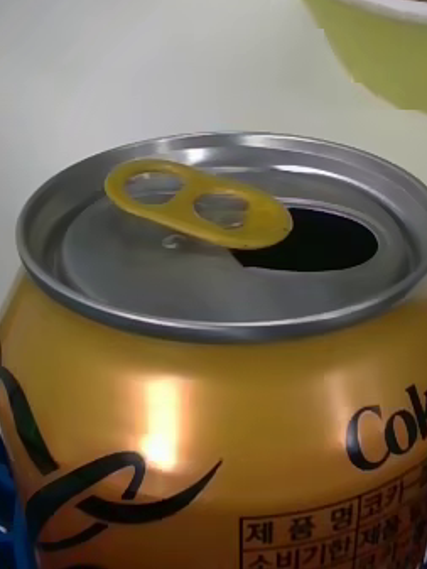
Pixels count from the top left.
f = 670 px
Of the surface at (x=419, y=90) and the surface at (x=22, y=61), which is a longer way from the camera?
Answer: surface at (x=22, y=61)
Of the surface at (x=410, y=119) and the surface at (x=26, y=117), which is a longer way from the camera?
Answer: surface at (x=26, y=117)
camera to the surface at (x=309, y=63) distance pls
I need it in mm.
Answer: 441
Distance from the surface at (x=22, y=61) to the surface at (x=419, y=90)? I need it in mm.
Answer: 310
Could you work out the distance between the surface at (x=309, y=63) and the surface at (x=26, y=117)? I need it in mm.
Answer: 218
